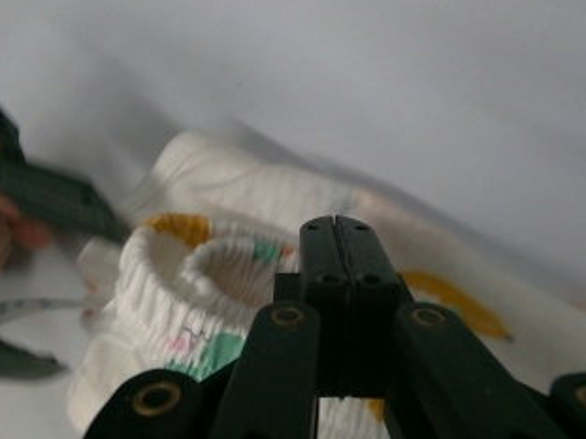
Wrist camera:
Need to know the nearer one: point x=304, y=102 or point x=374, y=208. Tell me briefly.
Of point x=304, y=102 and point x=374, y=208, the camera is closer to point x=374, y=208.
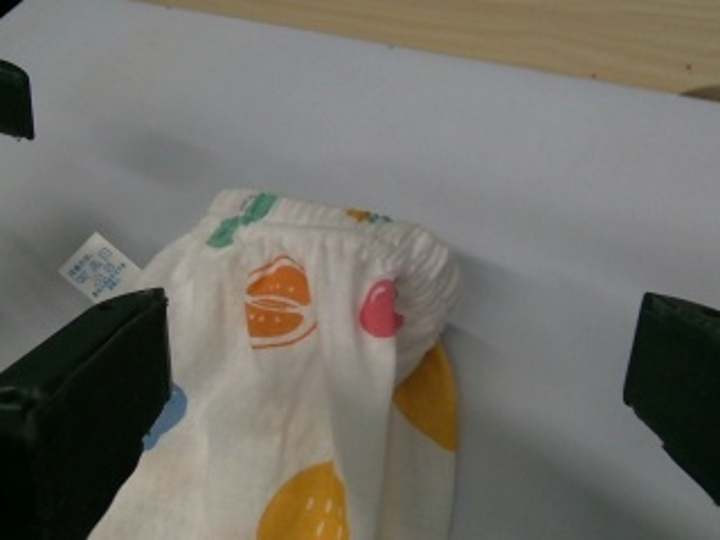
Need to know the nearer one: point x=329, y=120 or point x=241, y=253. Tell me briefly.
Of point x=329, y=120 and point x=241, y=253, the camera is closer to point x=241, y=253.
